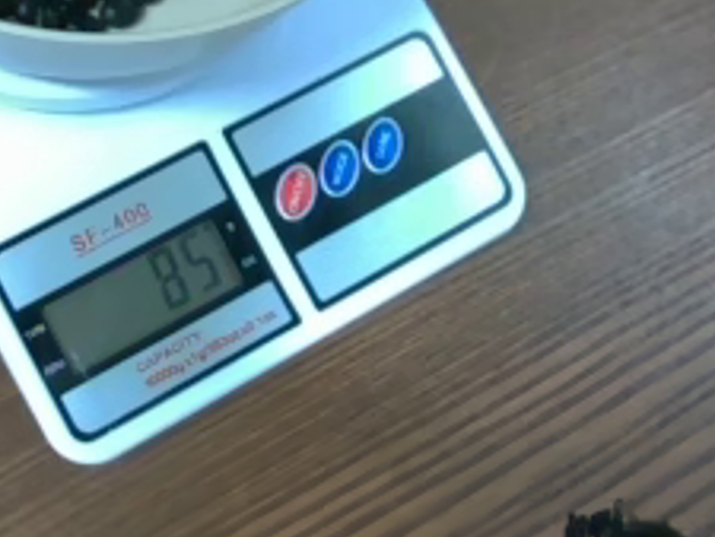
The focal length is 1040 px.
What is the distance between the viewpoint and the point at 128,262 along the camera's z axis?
0.871ft

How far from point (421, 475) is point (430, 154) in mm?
89

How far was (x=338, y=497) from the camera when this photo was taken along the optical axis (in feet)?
0.962

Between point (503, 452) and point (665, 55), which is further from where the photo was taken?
point (665, 55)

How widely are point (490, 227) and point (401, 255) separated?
28 millimetres

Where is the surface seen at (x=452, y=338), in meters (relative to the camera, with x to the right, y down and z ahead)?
(0.025, 0.020, 0.312)

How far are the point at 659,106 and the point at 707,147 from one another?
0.019 m

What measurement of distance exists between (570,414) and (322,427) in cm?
7.3

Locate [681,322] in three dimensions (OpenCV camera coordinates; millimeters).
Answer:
(93, 15, 336)

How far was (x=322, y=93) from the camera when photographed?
0.289 metres

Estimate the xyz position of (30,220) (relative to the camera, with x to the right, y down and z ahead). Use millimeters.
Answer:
(-84, -12, 257)

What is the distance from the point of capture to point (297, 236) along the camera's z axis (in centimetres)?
28.3

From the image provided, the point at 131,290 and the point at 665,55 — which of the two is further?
the point at 665,55

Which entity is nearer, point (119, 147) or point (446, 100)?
point (119, 147)

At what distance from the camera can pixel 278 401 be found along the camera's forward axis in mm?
292

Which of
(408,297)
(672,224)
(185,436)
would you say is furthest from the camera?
(672,224)

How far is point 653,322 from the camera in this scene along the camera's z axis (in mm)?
333

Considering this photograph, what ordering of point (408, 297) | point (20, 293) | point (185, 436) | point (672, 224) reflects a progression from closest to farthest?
point (20, 293) → point (185, 436) → point (408, 297) → point (672, 224)

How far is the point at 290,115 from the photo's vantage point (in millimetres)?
285

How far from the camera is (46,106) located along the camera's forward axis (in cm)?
25.5

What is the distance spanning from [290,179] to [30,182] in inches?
2.78

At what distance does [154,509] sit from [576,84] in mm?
184

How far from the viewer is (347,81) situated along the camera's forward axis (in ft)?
0.957
